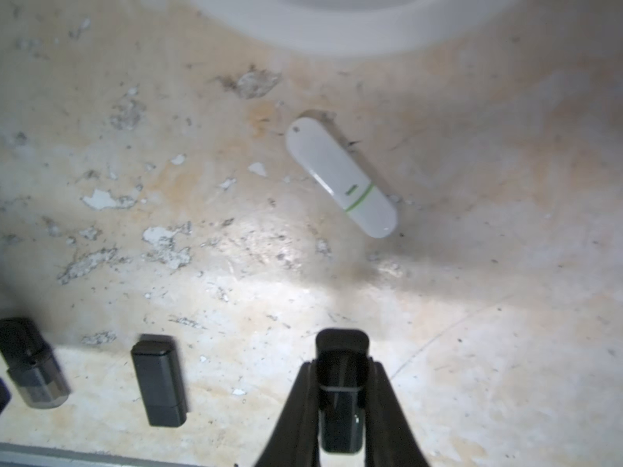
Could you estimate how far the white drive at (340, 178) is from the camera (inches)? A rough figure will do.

4 in

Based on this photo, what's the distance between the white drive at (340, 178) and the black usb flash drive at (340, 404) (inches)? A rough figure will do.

3 in

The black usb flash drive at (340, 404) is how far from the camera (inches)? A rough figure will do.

3 in

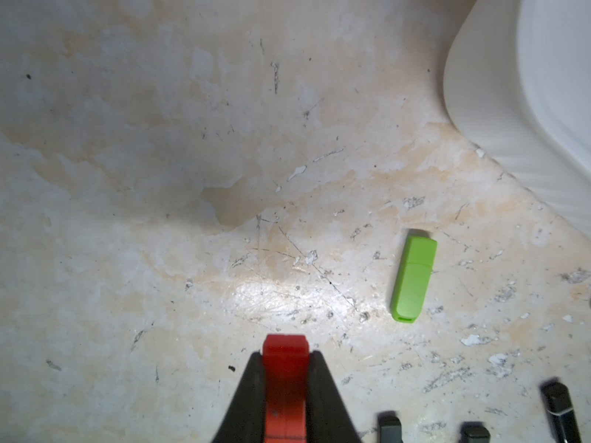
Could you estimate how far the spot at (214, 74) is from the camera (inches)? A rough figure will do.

6 in

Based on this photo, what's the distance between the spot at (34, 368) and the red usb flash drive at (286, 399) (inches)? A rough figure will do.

8 in

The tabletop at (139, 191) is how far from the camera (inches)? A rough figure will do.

6 in

